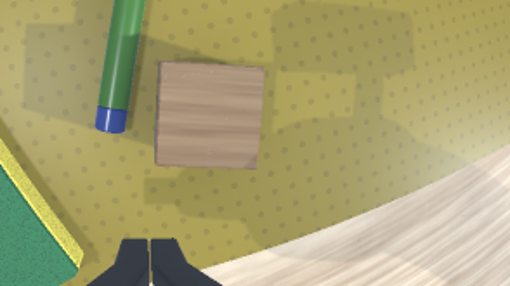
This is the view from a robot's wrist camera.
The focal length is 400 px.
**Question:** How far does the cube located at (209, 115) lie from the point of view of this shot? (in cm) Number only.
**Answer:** 17.8

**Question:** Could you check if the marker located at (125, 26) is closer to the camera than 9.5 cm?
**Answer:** no

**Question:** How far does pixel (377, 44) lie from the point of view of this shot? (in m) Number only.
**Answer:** 0.246

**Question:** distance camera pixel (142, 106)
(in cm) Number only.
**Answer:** 21.5

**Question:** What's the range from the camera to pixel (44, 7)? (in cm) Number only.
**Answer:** 19.1

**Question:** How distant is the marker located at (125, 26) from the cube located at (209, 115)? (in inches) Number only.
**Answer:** 2.5

